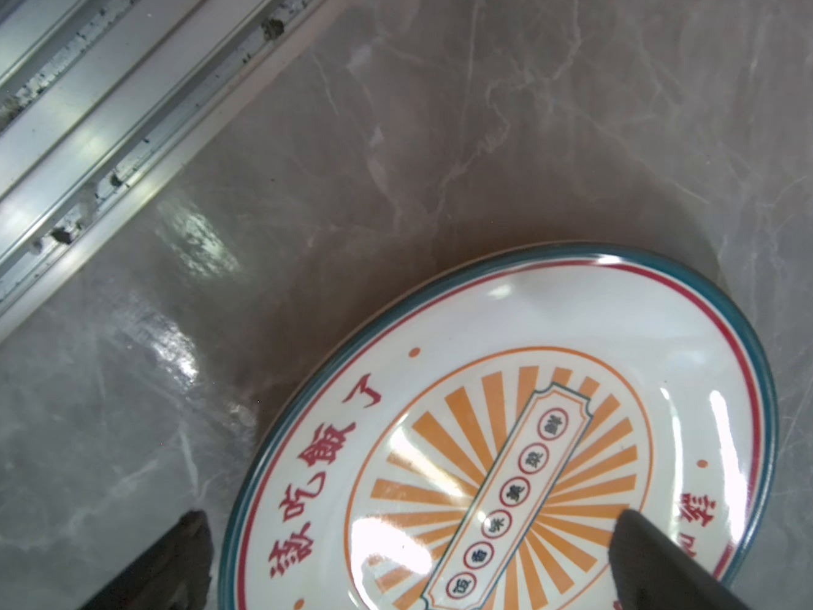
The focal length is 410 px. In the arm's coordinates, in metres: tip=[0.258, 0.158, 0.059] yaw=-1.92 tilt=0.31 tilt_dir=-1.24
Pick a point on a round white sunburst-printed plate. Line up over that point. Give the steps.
Round white sunburst-printed plate: pixel (553, 392)
Where the gripper would land: (387, 439)
Offset right in the picture ~ 0.058 m
Offset up in the picture ~ 0.008 m
Picture right, in the arm's axes = (cos(yaw), sin(yaw)) = (cos(-1.92), sin(-1.92)) = (-0.342, -0.940)
Picture up, in the arm's axes = (-sin(yaw), cos(yaw)) = (0.940, -0.342)
Move = offset right * picture right + offset up * picture up = 0.058 * (-0.342, -0.940) + 0.008 * (0.940, -0.342) = (-0.012, -0.057) m
Goal = tip + move = (0.258, 0.158) + (-0.012, -0.057) = (0.246, 0.101) m
Length of the move = sqrt((-0.012)**2 + (-0.057)**2) = 0.058 m
Lined up before moving (within 0.02 m)? 0.058 >= 0.02, so no
